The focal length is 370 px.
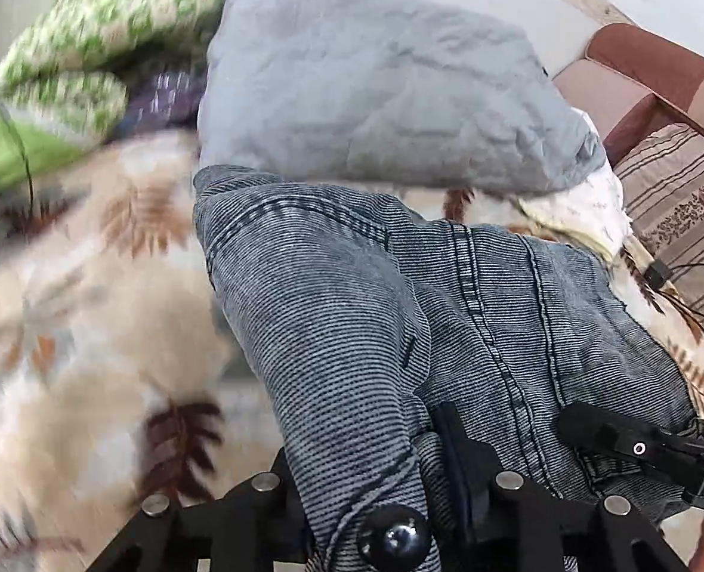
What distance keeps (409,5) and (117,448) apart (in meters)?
0.68

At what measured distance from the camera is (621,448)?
0.357 ft

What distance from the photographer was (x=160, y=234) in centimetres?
34.2

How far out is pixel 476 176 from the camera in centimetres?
50.9

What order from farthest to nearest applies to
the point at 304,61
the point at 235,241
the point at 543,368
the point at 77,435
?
the point at 304,61 > the point at 77,435 > the point at 543,368 > the point at 235,241

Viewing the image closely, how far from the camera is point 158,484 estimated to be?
173 millimetres

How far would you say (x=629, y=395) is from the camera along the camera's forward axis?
12.7cm

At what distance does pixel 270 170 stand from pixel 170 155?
16.1 cm

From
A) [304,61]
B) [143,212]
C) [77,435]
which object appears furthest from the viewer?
[304,61]

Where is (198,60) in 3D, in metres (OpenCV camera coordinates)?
(-0.277, -0.405, 0.522)

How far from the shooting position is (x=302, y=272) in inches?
4.31

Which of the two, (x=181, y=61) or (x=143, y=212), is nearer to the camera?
(x=143, y=212)

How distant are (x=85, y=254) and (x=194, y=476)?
0.25 m

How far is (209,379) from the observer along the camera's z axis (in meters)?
0.24

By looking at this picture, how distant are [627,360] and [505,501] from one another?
128mm

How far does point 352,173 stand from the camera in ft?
1.53

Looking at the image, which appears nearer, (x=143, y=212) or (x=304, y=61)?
(x=143, y=212)

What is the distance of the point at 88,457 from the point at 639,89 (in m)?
1.21

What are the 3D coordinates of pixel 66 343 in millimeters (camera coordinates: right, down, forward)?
(-225, 38, 220)

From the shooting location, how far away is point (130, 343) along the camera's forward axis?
9.48 inches

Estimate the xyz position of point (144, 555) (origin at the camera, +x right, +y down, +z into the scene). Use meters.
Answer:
(-0.043, 0.051, 0.049)

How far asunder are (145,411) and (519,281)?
0.24 meters

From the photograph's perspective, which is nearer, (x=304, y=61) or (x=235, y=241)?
(x=235, y=241)
